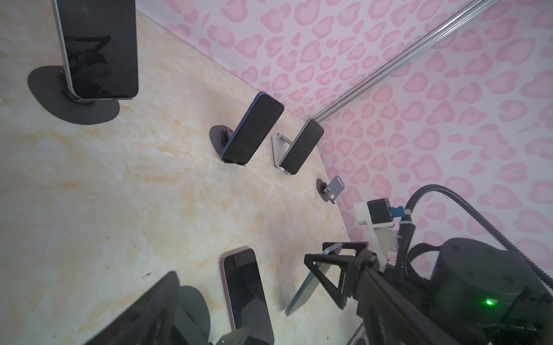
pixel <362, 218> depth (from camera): 28.5 cm
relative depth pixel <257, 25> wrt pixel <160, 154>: 20.3 cm
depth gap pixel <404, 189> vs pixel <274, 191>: 20.0 cm
